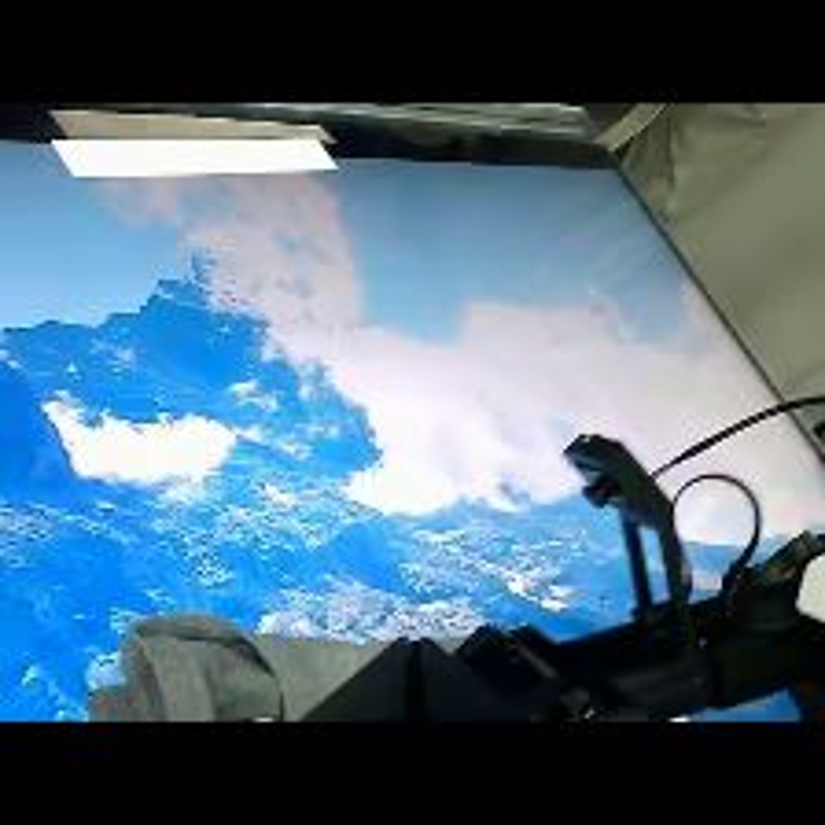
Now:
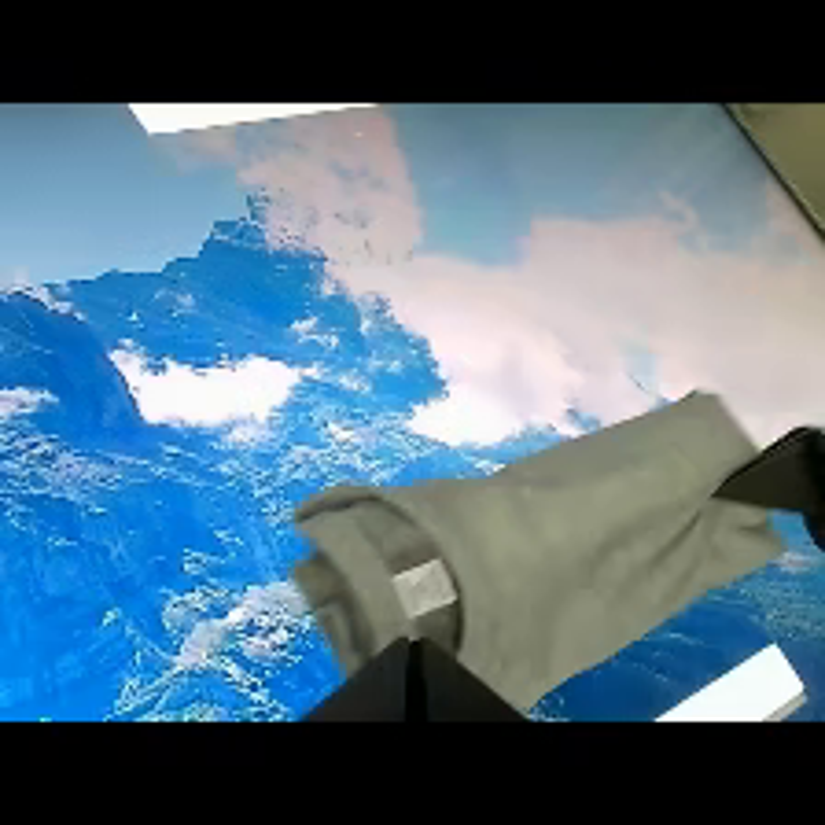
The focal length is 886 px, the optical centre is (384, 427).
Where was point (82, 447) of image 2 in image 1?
[11, 498]
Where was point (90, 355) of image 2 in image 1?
[23, 405]
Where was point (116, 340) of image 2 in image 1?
[51, 392]
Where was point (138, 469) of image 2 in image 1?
[68, 524]
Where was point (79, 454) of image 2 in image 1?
[6, 506]
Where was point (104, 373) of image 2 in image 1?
[38, 424]
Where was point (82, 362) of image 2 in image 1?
[16, 412]
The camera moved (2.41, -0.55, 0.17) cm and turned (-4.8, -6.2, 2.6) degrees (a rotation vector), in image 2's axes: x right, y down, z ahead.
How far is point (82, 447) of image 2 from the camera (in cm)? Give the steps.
Match in image 1: (11, 498)
Lens distortion: small
Without the rotation = (11, 498) rotated by (4.8, 6.2, -2.6) degrees = (122, 436)
Disparity in x = 122 - 82 = 40 px
Pixels from centre = 122 - 384 = -262 px
Depth = (focal length * move right - pixels from centre * move ahead) / disparity = (886 * 2.41 - (-262) * 0.17) / 40 = (2135.26 - (-44.54)) / 40 = 2179.8 / 40 = 54.5 cm
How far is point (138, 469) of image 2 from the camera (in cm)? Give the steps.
Match in image 1: (68, 524)
Lens distortion: small
Without the rotation = (68, 524) rotated by (4.8, 6.2, -2.6) degrees = (177, 459)
Disparity in x = 177 - 138 = 39 px
Pixels from centre = 177 - 384 = -207 px
Depth = (focal length * move right - pixels from centre * move ahead) / disparity = (886 * 2.41 - (-207) * 0.17) / 39 = (2135.26 - (-35.19)) / 39 = 2170.45 / 39 = 55.7 cm
